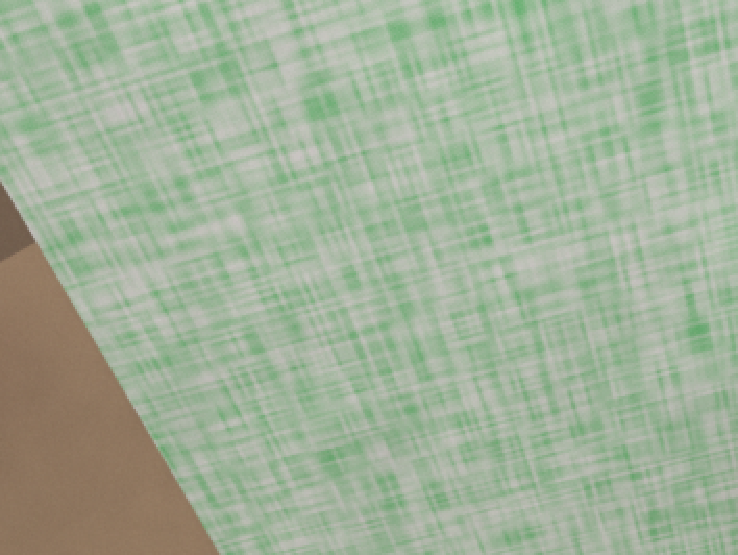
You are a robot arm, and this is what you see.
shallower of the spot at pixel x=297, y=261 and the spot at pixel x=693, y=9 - the spot at pixel x=693, y=9
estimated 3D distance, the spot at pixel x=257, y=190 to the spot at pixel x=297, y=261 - 0.017 m
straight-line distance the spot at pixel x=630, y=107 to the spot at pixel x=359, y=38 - 0.051 m
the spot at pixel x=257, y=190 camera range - 0.199 m
